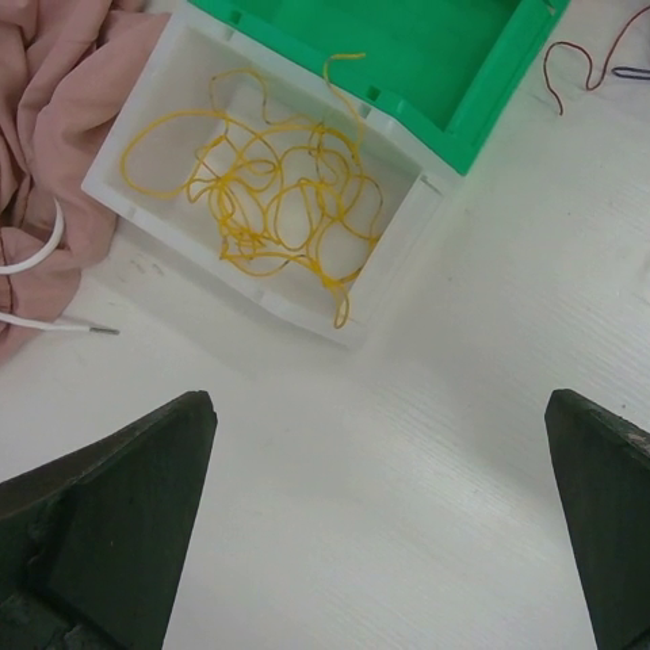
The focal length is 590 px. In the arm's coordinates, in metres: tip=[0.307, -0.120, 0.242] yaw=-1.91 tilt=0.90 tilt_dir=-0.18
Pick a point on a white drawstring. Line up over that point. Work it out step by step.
White drawstring: at (44, 253)
Where the gripper would land: (453, 356)
Error right in the picture ≈ -0.254 m
Error up in the picture ≈ 0.068 m
Picture right, in the arm's axes = (cos(yaw), sin(yaw)) = (cos(-1.91), sin(-1.91)) = (-0.333, -0.943)
Picture up, in the arm's axes = (-sin(yaw), cos(yaw)) = (0.943, -0.333)
Move = error right * picture right + error up * picture up = -0.254 * (-0.333, -0.943) + 0.068 * (0.943, -0.333) = (0.149, 0.217) m
New position = tip + move = (0.307, -0.120) + (0.149, 0.217) = (0.456, 0.097) m
Length of the move = sqrt(0.149^2 + 0.217^2) = 0.263 m
Already lined up (within 0.02 m)? 0.263 >= 0.02, so no
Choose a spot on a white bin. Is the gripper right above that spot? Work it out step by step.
White bin: at (202, 50)
Where the gripper would land: (453, 356)
Error right in the picture ≈ -0.138 m
Error up in the picture ≈ 0.179 m
Picture right, in the arm's axes = (cos(yaw), sin(yaw)) = (cos(-1.91), sin(-1.91)) = (-0.333, -0.943)
Picture up, in the arm's axes = (-sin(yaw), cos(yaw)) = (0.943, -0.333)
Move = error right * picture right + error up * picture up = -0.138 * (-0.333, -0.943) + 0.179 * (0.943, -0.333) = (0.215, 0.071) m
New position = tip + move = (0.307, -0.120) + (0.215, 0.071) = (0.522, -0.049) m
Length of the move = sqrt(0.215^2 + 0.071^2) = 0.226 m
Lined up (within 0.02 m)? 0.226 >= 0.02, so no
